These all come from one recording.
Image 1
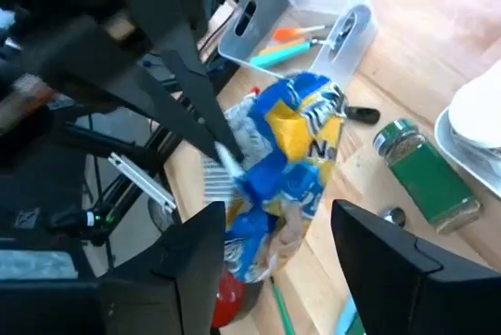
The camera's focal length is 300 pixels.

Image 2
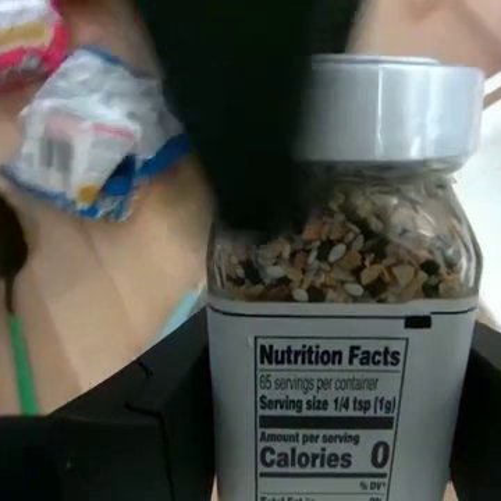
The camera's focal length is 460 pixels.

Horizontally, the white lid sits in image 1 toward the right.
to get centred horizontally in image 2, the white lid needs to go left.
